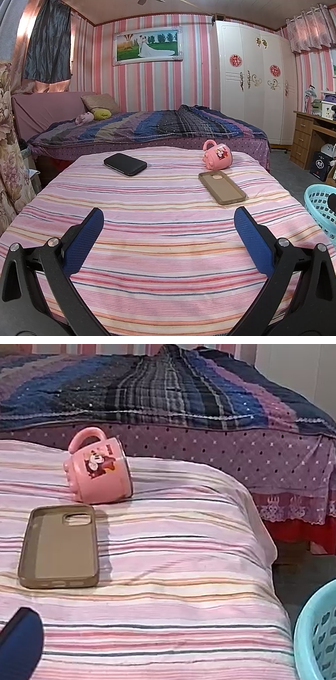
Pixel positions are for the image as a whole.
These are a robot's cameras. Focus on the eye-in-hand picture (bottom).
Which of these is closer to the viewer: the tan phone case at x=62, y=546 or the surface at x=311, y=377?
The nearer one is the tan phone case at x=62, y=546.

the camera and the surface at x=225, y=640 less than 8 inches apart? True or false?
False.

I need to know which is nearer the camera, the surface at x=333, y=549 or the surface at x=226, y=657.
The surface at x=226, y=657 is in front.

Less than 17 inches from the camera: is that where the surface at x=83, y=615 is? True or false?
True.

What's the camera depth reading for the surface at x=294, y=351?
The depth is 85.7 inches.

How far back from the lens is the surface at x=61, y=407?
41.4 inches or so.

